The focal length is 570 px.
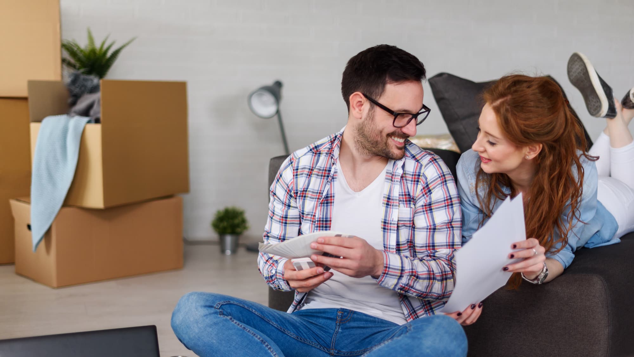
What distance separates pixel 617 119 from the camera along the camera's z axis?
2010 millimetres

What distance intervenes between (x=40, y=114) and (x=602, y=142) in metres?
2.44

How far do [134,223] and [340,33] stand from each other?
1758mm

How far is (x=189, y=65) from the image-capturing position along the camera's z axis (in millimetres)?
3480

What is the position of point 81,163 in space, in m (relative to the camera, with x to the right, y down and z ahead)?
(-1.08, -0.07, 2.64)

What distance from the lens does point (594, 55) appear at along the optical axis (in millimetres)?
4023

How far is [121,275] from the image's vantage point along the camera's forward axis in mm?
2814

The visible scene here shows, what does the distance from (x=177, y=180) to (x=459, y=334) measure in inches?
84.2

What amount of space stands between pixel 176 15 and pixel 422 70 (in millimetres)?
2401

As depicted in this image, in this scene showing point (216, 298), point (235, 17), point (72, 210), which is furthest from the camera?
point (235, 17)

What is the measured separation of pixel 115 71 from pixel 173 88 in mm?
692

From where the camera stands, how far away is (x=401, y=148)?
1.42 m

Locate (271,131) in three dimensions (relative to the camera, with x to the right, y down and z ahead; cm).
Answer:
(-29, -30, 365)

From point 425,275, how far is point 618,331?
473mm

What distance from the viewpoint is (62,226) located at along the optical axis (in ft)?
8.56

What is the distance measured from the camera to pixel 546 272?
131cm

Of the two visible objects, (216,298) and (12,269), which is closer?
(216,298)

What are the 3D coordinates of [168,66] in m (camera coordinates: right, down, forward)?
(-0.89, -0.67, 3.45)

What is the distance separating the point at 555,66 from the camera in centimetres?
396

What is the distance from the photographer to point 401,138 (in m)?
1.43

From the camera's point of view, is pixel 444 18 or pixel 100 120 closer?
pixel 100 120

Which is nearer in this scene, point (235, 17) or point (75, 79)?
point (75, 79)

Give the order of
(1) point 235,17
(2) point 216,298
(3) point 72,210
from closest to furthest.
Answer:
(2) point 216,298 → (3) point 72,210 → (1) point 235,17
